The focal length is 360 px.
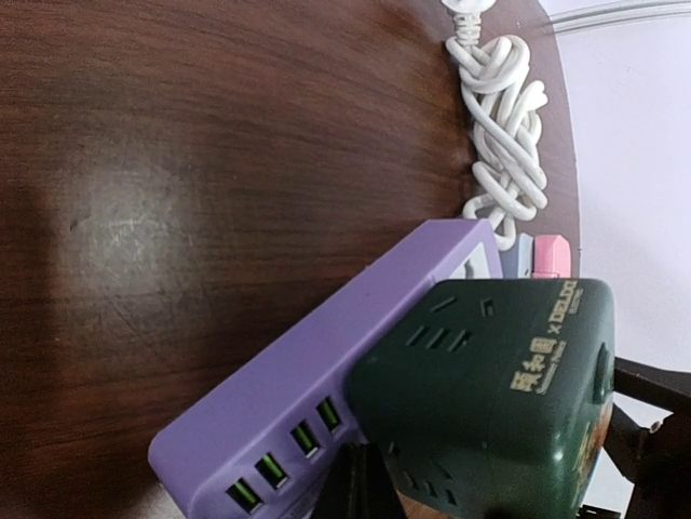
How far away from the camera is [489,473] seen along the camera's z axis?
0.062 meters

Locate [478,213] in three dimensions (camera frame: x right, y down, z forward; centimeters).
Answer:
(7.2, -3.3, 20.2)

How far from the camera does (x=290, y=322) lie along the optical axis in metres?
0.118

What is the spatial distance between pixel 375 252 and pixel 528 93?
133mm

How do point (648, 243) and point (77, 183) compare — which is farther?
point (648, 243)

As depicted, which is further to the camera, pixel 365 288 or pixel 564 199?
pixel 564 199

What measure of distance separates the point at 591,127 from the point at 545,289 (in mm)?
565

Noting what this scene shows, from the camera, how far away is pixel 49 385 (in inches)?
2.53

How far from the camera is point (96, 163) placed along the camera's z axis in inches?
2.86

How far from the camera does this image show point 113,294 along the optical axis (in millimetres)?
78

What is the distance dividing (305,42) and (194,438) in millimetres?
134

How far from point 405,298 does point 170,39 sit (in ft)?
0.350

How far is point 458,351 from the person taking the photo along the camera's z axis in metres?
0.080

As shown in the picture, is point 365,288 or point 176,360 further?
point 365,288

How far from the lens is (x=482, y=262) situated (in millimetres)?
147

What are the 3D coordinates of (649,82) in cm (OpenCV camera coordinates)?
(47.1, -29.8, 39.6)

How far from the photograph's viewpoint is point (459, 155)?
0.195 metres

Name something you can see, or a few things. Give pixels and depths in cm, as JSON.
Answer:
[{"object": "purple socket strip", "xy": [313, 390], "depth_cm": 8.6}]
